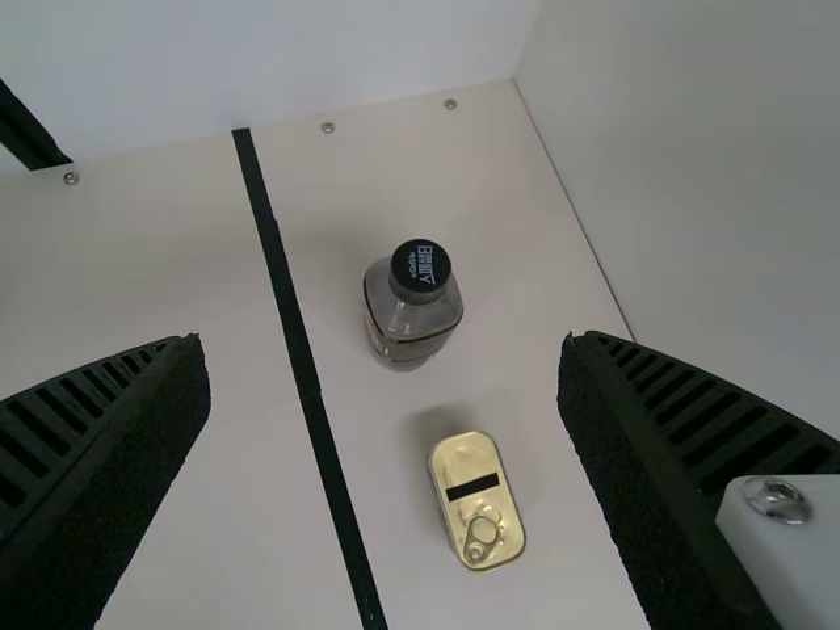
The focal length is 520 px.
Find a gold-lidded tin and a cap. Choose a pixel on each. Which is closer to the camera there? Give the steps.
Gold-lidded tin: pixel (486, 528), depth ≈ 39.0 cm
Cap: pixel (421, 265), depth ≈ 32.6 cm
Compare the depths: 32.6 < 39.0
Closer to the camera: cap
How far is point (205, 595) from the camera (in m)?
0.39
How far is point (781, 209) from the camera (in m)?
0.33
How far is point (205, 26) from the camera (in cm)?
42.0
